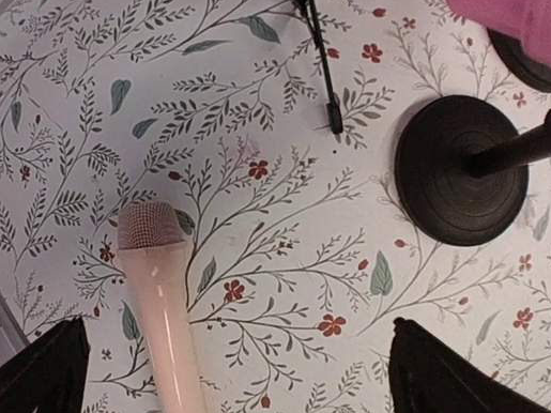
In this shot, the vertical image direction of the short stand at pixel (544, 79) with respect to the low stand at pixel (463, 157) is up.
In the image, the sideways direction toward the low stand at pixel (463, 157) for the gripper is right.
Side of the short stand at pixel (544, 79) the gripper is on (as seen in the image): left
